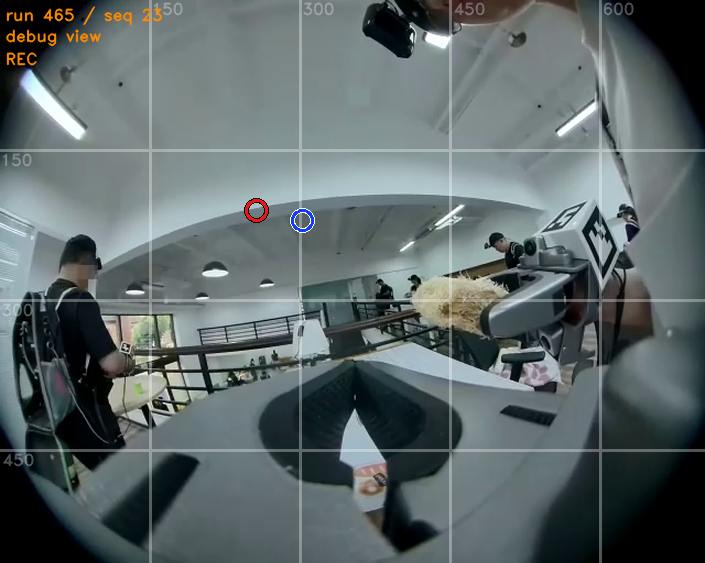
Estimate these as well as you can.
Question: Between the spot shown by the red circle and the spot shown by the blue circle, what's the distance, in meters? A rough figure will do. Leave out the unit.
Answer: 3.2

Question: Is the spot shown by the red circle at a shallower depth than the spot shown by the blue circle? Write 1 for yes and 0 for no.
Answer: 1

